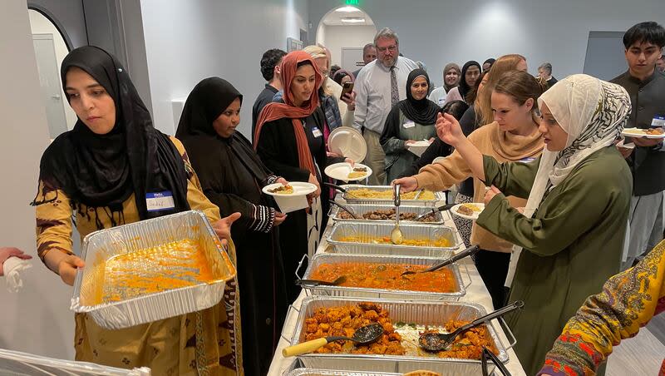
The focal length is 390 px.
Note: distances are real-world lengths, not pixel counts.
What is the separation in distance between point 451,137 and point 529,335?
0.78 meters

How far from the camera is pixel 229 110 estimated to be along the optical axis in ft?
5.52

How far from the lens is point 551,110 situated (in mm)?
1191

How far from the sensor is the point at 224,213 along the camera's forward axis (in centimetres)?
166

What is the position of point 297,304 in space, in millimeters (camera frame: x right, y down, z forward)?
(-119, 391, 1326)

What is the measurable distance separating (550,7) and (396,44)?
5654 millimetres

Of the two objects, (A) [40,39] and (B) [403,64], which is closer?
(A) [40,39]

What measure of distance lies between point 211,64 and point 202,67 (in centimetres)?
22

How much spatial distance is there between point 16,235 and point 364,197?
1.68 metres

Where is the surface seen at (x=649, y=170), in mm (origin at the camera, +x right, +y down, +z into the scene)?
(2115, -114, 2625)

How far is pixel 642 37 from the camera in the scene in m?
2.33

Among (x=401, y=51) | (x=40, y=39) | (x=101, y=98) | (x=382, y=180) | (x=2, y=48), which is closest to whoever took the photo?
(x=101, y=98)

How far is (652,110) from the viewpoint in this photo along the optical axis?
2537 mm

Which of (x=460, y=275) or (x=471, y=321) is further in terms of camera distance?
(x=460, y=275)

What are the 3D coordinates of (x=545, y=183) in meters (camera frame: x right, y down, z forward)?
(0.72, -0.02, 1.33)

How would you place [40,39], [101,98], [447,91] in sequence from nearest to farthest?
[101,98]
[40,39]
[447,91]

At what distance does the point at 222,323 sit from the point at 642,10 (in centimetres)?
939

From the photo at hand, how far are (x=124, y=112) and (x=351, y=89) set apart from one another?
2.99 metres

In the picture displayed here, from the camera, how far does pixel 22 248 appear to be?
4.68ft

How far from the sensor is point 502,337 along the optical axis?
1.17 meters

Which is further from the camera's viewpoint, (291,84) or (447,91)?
(447,91)

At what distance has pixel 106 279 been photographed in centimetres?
104

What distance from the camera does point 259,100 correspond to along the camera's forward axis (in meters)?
2.89
